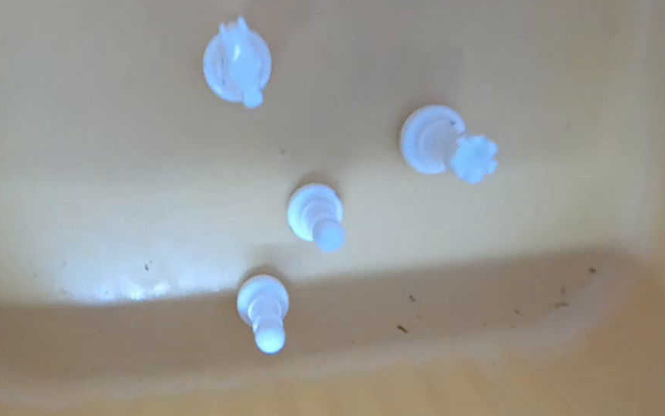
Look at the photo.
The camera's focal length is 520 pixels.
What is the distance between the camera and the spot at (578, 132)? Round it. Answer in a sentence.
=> The spot at (578, 132) appears at a camera distance of 17cm.
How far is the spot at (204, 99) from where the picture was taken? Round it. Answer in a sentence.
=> The spot at (204, 99) has a depth from the camera of 14cm.
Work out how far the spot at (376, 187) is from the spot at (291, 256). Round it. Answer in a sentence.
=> Between the spot at (376, 187) and the spot at (291, 256), the distance is 3cm.
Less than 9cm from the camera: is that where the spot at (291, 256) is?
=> no
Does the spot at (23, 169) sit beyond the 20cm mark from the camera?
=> no
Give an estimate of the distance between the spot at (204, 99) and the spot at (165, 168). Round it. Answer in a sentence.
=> The real-world distance between the spot at (204, 99) and the spot at (165, 168) is approximately 2cm.
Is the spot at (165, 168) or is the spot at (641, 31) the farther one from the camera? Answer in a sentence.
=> Measured from the camera, the farther of the spot at (165, 168) and the spot at (641, 31) is the spot at (641, 31).
